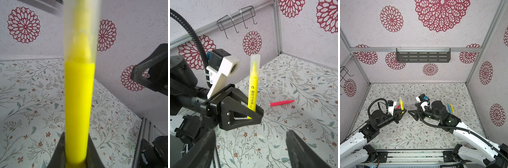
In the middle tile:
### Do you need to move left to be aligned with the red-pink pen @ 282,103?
no

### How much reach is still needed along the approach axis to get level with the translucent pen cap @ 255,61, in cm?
That'd be 8.5 cm.

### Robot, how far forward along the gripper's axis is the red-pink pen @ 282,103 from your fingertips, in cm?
30.5 cm from the fingertips.

